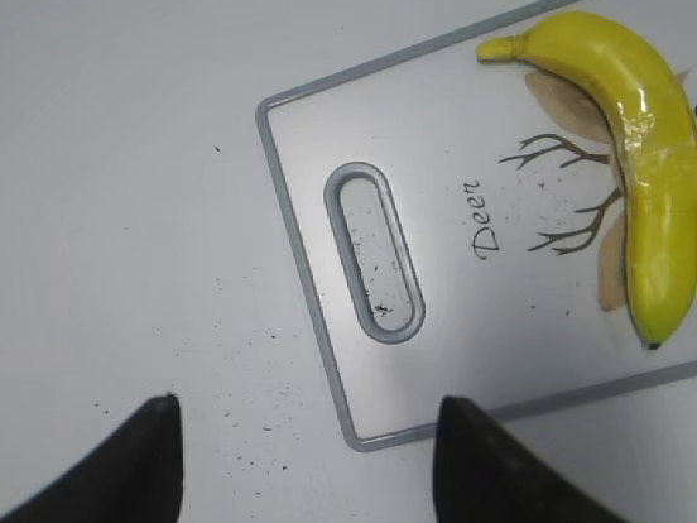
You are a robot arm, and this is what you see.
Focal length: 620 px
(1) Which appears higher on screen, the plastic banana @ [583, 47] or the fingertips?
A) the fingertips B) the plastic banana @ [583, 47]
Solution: B
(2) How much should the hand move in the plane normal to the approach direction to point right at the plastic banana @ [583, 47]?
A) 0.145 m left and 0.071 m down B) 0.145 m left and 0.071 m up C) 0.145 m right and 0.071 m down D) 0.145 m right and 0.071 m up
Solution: D
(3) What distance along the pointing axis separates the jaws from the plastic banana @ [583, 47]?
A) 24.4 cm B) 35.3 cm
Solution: A
